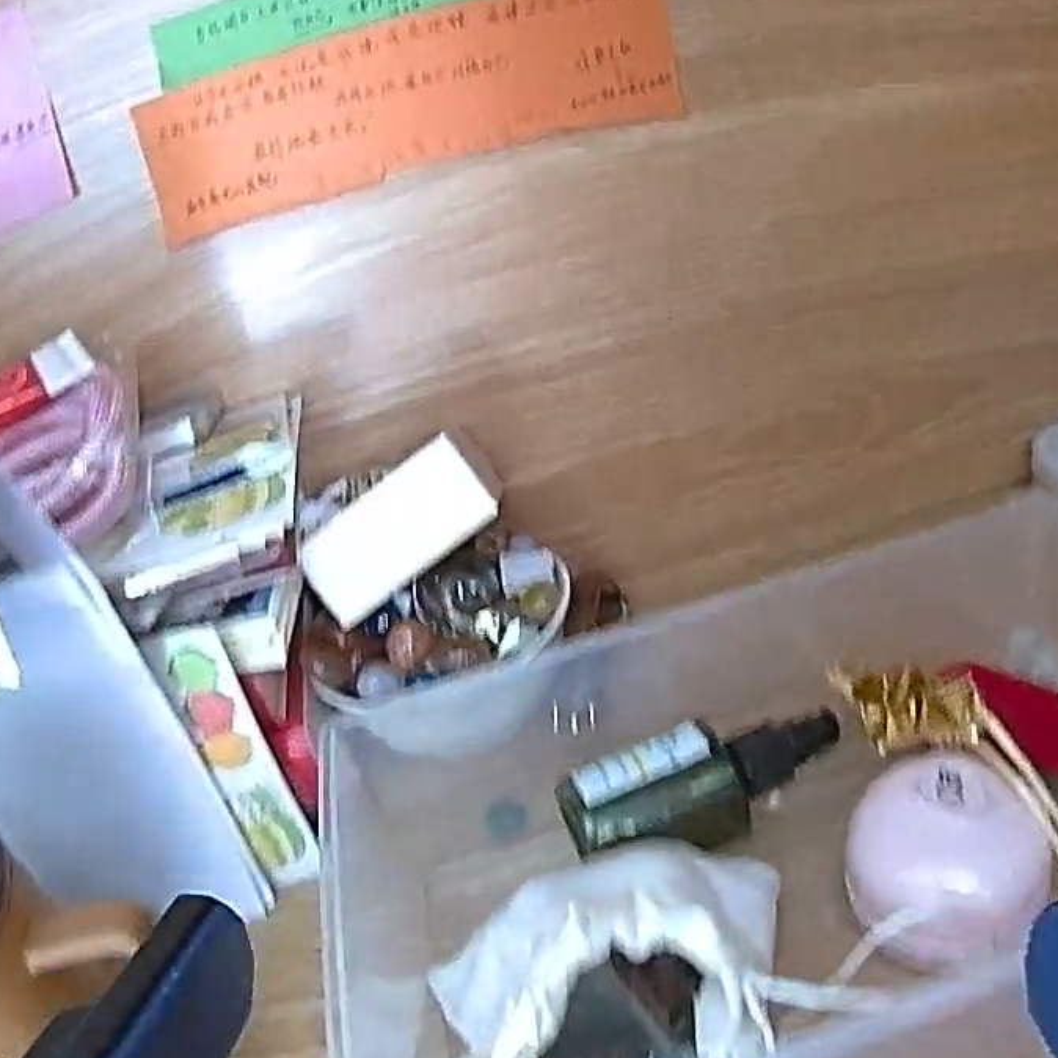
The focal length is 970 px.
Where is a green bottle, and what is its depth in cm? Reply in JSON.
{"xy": [675, 790], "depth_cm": 29.1}
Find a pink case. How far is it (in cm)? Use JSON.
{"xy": [950, 884], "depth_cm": 24.6}
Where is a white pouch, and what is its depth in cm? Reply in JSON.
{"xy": [612, 1002], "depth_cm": 20.7}
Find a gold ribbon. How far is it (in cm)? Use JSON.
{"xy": [919, 704], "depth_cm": 27.9}
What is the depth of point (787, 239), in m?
0.382
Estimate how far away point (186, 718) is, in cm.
29.7
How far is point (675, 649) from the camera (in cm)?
30.7
